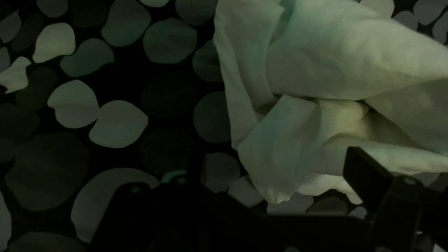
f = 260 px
Operator: Between the spot at x=410, y=30 and the white cloth located at x=322, y=83, how far is it, in mm?
Robot: ~61 millimeters
Operator: Report the depth value at the white cloth located at x=322, y=83. Use mm.
Robot: 191 millimeters from the camera.
Operator: what depth is the spot at x=410, y=30 at
Use mm.
Robot: The spot at x=410, y=30 sits about 164 millimeters away.
